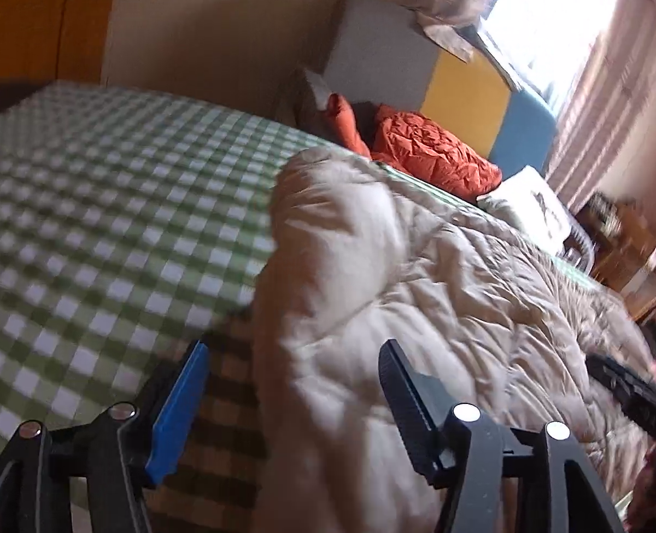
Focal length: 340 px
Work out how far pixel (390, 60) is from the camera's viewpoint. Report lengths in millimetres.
941 mm
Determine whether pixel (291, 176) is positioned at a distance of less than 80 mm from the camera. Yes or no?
No
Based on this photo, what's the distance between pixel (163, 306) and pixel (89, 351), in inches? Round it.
2 in
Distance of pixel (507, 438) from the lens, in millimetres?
70 mm
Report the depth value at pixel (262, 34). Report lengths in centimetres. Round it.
105 cm
